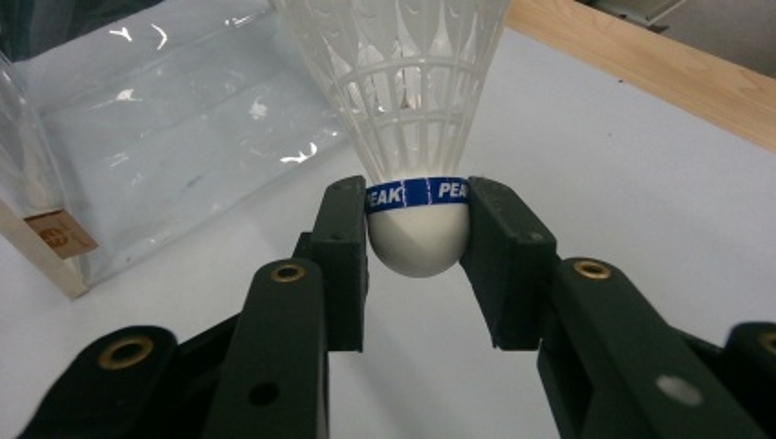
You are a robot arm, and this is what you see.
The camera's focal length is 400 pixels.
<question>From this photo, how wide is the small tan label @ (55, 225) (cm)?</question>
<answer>Just about 1.8 centimetres.</answer>
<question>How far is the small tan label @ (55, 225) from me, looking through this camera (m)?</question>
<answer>Close to 0.200 metres.</answer>
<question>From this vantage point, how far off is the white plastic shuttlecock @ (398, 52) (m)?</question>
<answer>I'd say 0.094 metres.</answer>
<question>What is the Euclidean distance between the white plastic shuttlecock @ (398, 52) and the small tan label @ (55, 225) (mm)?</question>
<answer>Estimated: 205 millimetres.</answer>
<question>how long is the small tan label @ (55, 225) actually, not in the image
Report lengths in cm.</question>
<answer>around 2.8 centimetres</answer>
